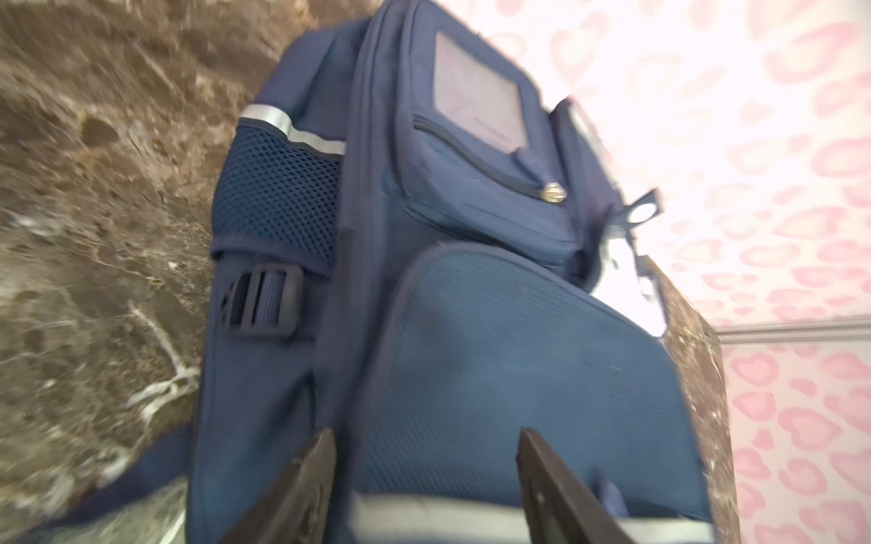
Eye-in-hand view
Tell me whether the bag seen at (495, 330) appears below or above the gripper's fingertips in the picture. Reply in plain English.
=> The bag seen at (495, 330) appears above the gripper's fingertips in the picture.
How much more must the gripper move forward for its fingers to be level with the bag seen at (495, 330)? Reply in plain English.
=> Around 4.9 cm to go.
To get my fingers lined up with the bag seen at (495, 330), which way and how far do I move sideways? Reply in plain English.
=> For the bag seen at (495, 330): 3.3 cm to the right.
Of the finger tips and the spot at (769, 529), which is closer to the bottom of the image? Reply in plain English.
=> The spot at (769, 529) is closer to the bottom edge than the finger tips.
